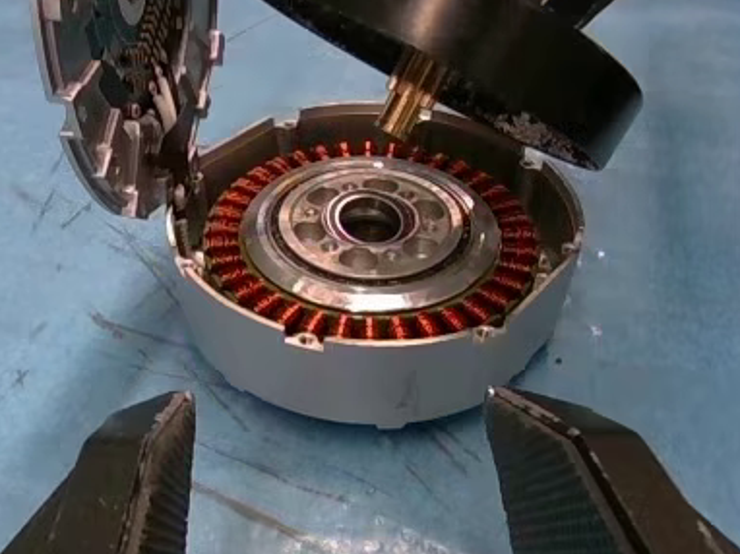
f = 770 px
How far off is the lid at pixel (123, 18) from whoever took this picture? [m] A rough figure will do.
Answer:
0.15
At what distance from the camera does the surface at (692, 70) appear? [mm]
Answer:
316
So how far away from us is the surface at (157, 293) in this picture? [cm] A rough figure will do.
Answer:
20
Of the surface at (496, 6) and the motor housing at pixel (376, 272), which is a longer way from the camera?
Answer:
motor housing at pixel (376, 272)
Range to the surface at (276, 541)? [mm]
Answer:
145
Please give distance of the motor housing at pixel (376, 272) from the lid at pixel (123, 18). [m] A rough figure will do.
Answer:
0.07
